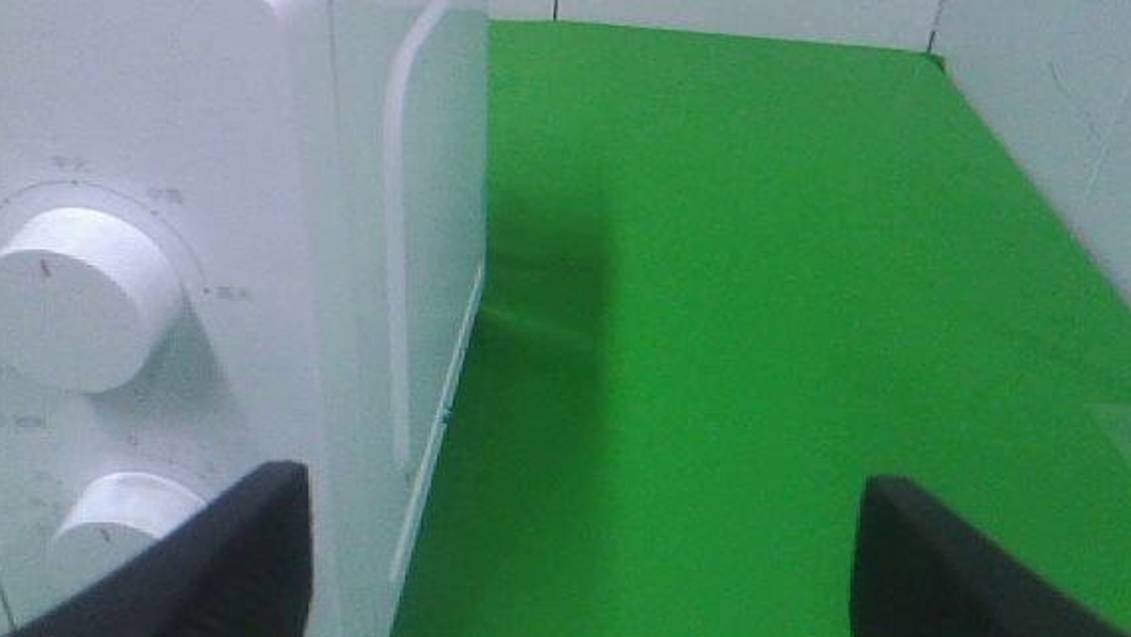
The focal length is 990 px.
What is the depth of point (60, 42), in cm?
19.1
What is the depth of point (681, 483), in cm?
44.4
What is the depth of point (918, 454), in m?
0.470
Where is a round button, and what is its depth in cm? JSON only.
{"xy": [76, 297], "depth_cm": 20.2}
